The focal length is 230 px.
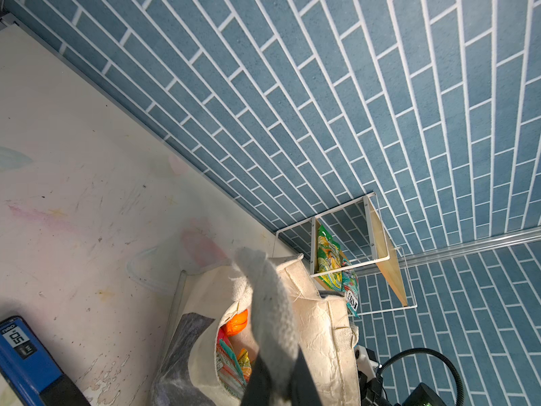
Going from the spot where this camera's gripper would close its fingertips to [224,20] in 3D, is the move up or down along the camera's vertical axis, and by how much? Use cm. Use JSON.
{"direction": "up", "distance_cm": 33.9}

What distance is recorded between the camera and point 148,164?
517 millimetres

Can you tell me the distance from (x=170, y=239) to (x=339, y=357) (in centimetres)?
39.4

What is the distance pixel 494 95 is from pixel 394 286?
0.45 metres

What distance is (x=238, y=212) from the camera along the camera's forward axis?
705 mm

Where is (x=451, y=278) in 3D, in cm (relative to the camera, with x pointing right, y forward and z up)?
(67.4, 80.1, -26.5)

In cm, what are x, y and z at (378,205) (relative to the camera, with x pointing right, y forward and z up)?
(33.9, 70.1, -1.1)

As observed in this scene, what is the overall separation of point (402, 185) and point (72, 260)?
74.2 cm

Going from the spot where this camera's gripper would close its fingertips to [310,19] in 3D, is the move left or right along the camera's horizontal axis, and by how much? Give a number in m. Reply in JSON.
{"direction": "right", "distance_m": 0.064}

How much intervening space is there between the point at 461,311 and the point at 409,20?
0.84 m

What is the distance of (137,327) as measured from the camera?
38.7cm

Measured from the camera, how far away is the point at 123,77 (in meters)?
0.49

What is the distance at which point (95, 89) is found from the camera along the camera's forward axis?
48.4cm

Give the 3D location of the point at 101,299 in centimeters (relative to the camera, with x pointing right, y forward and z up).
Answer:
(-27.0, 36.3, -14.5)

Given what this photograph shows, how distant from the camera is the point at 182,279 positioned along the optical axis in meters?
0.48

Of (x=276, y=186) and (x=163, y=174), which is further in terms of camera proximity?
(x=276, y=186)

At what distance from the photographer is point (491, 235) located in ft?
2.53

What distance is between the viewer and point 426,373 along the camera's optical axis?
2.290ft

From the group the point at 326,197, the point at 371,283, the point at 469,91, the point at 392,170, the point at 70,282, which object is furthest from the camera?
the point at 371,283

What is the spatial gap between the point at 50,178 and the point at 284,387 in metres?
0.47

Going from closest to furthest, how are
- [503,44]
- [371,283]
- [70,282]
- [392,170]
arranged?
1. [70,282]
2. [503,44]
3. [392,170]
4. [371,283]

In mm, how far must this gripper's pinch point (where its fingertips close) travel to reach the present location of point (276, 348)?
20

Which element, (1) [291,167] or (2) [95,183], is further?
(1) [291,167]

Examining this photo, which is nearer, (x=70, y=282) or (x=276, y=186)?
(x=70, y=282)

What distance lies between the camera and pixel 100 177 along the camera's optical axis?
1.410ft

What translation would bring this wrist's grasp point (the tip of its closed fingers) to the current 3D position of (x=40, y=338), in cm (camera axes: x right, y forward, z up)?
(-30.6, 20.8, -10.8)

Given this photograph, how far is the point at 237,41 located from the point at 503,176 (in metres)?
0.71
